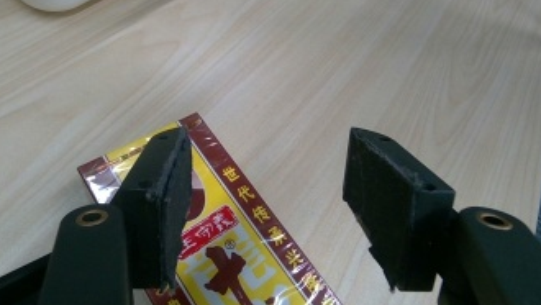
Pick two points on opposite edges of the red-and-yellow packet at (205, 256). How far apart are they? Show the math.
Physical size ≈ 5.7 cm
Endpoints: (150, 298), (270, 208)
Size in pixels = √((270 - 150)² + (298 - 208)²) = 150 px
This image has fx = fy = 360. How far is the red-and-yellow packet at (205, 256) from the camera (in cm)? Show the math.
Distance = focal length × physical size / size in pixels = 360 × 5.7 / 150 = 13.7 cm
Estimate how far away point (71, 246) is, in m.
0.059
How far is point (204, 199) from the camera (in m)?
0.146
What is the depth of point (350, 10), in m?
0.280
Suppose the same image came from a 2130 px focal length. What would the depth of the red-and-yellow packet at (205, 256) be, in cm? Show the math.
Distance = focal length × physical size / size in pixels = 2130 × 5.7 / 150 = 80.9 cm
